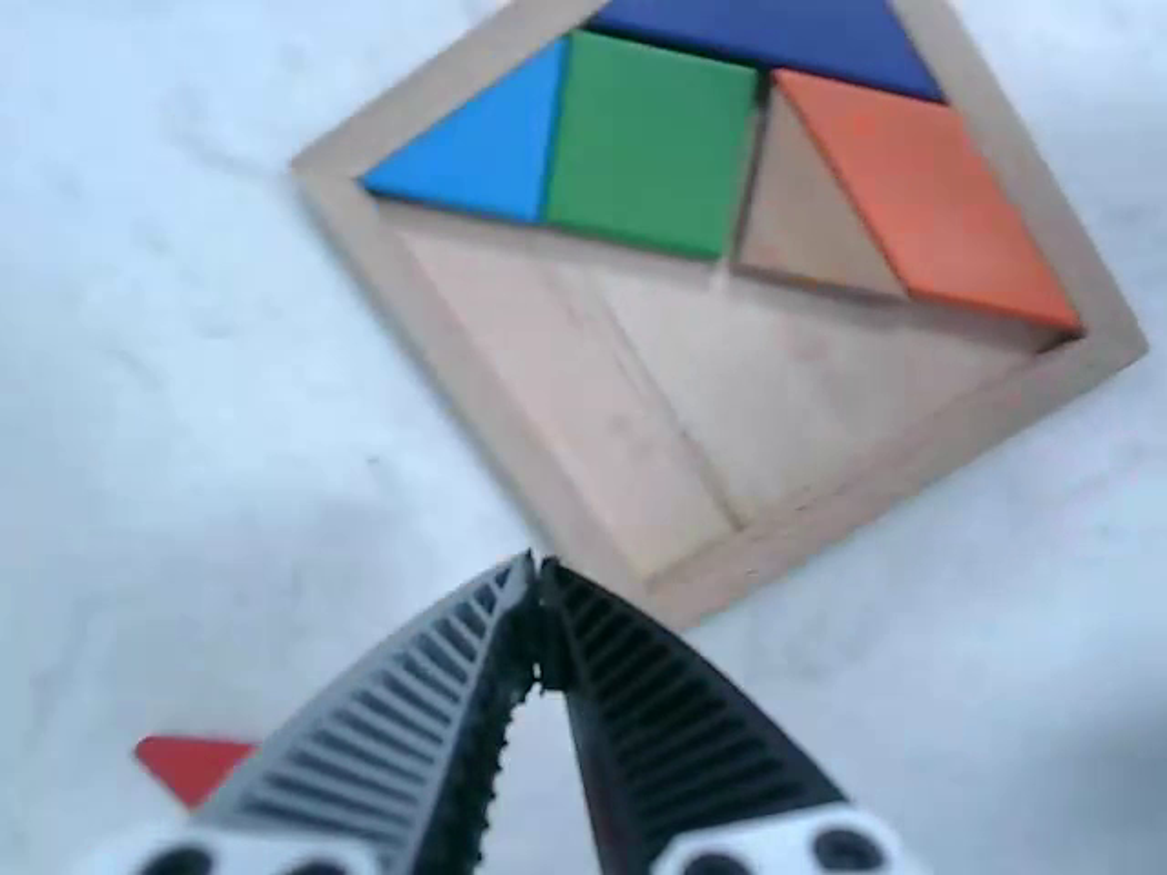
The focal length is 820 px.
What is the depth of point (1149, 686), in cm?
18.1
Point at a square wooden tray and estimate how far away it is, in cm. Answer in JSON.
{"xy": [458, 374], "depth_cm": 16.4}
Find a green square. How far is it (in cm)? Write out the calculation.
Location: (648, 144)
Opposite edges: (630, 243), (669, 52)
Span in the image = √((669 - 630)² + (243 - 52)²) = 195 px
Real span ≈ 3.5 cm
Depth = focal length × real span / span in the image = 820 × 3.5 / 195 = 14.7 cm
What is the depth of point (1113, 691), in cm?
18.1
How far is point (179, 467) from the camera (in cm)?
17.7
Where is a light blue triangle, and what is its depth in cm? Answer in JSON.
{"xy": [478, 154], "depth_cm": 15.6}
